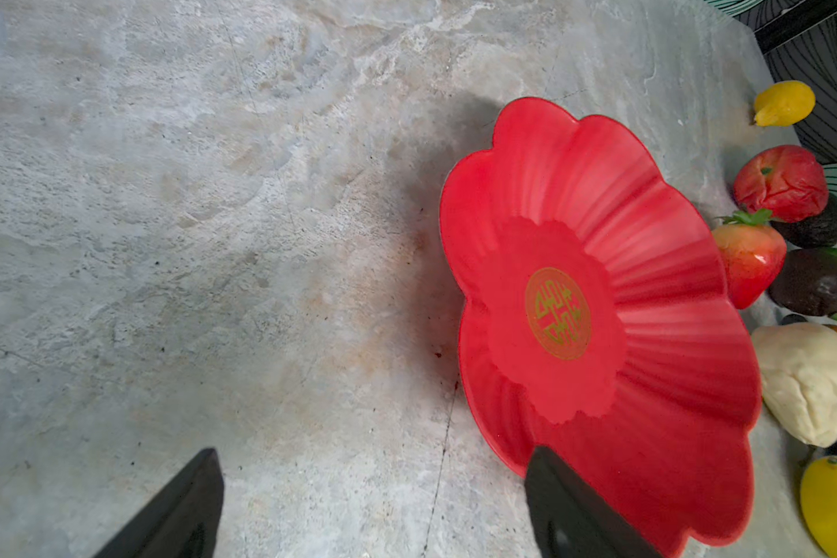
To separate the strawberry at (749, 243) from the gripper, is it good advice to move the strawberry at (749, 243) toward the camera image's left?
no

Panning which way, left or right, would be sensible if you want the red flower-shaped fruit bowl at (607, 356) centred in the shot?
right

